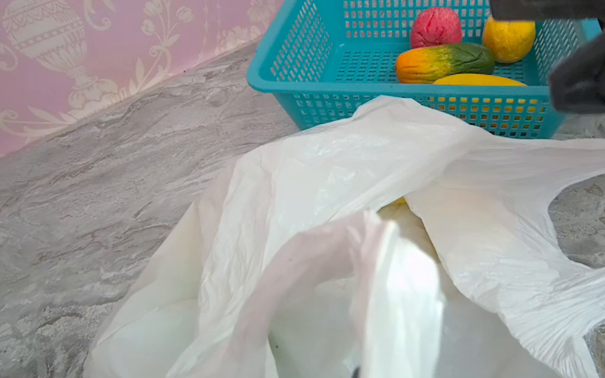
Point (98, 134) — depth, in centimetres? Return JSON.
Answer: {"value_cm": 61}
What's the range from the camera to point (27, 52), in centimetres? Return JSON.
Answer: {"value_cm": 59}
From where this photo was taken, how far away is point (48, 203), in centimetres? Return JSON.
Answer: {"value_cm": 54}
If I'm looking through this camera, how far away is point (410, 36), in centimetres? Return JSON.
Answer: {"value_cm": 52}
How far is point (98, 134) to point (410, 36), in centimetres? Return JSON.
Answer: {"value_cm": 44}
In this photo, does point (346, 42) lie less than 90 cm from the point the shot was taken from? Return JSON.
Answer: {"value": true}
